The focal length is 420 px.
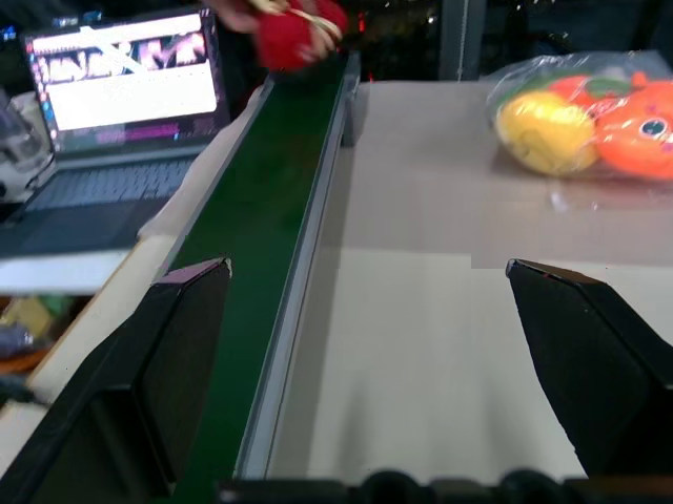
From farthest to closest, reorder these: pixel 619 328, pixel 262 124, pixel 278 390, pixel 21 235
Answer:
pixel 21 235
pixel 262 124
pixel 278 390
pixel 619 328

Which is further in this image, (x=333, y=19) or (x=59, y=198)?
(x=59, y=198)

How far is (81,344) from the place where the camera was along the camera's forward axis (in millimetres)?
301

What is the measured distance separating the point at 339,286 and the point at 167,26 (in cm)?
49.5

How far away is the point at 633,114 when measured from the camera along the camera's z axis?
328 millimetres

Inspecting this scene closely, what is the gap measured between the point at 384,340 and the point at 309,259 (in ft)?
0.254

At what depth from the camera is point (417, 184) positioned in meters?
0.411

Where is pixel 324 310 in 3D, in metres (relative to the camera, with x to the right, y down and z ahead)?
(-0.009, 0.042, 0.302)

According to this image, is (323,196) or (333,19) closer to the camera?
(323,196)

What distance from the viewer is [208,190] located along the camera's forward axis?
1.076 ft

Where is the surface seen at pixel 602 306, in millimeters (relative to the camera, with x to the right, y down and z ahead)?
(48, 10, 74)

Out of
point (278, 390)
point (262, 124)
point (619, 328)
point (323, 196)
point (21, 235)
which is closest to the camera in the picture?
point (619, 328)

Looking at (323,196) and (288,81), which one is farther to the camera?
(288,81)

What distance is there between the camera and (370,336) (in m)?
0.284

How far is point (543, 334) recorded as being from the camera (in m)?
0.089

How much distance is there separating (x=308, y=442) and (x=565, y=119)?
1.044ft

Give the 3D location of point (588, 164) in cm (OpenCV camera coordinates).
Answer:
(20.9, -7.3, 34.2)

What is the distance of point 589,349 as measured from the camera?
0.241ft

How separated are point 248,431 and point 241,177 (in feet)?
0.695

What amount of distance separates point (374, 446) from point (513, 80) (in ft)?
1.295

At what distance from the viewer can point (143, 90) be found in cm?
62.9

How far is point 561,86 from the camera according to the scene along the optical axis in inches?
14.67
